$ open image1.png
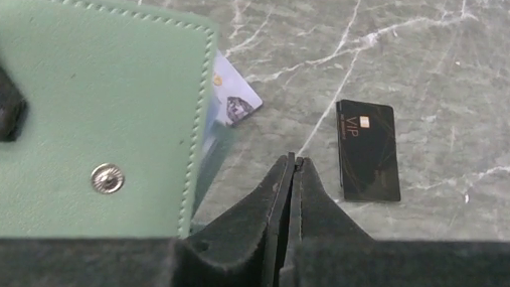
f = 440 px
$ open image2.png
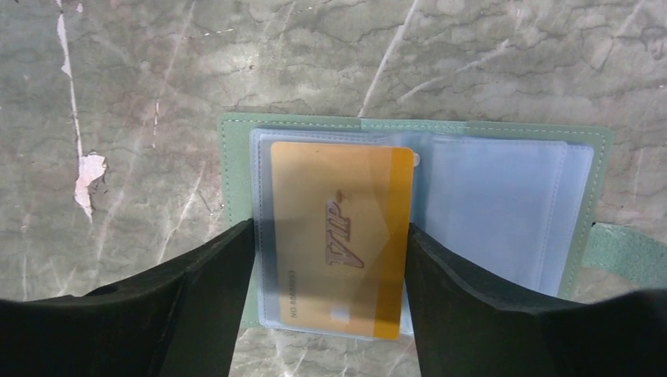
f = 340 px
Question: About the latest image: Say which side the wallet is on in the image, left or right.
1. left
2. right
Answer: 2

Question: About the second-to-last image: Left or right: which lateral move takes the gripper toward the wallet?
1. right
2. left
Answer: 2

